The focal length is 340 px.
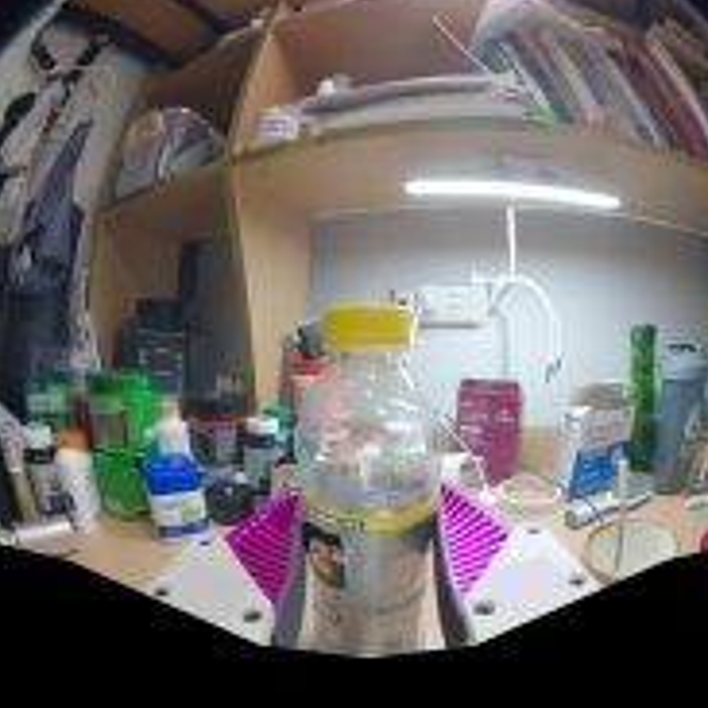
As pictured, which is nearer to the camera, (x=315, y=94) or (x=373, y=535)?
(x=373, y=535)

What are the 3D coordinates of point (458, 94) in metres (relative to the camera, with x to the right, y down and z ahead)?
(0.086, -0.222, 0.214)

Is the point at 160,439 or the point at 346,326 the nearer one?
the point at 346,326

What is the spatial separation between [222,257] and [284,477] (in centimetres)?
60.4

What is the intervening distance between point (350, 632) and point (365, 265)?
677mm

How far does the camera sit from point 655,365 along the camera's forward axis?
1.237ft

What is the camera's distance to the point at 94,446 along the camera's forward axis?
0.978 feet

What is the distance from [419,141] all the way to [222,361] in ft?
2.167

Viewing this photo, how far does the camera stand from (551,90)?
29.2 centimetres

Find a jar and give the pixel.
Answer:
(678, 427)

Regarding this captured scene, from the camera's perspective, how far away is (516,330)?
2.072 ft

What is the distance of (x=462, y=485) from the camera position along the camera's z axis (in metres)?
0.454

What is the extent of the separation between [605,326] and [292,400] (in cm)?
65.2

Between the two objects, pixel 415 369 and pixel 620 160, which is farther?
pixel 415 369

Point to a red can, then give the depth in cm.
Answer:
(489, 427), 47.3 cm

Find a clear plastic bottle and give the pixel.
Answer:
[369, 501]

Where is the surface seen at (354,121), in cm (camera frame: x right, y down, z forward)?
(-0.3, -26.3, 31.7)

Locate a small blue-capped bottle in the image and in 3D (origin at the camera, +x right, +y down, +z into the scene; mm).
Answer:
[176,485], at (-181, 133, 289)

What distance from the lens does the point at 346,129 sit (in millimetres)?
330

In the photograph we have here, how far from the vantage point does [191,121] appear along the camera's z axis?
0.445 m

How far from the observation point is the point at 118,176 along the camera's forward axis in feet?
1.643
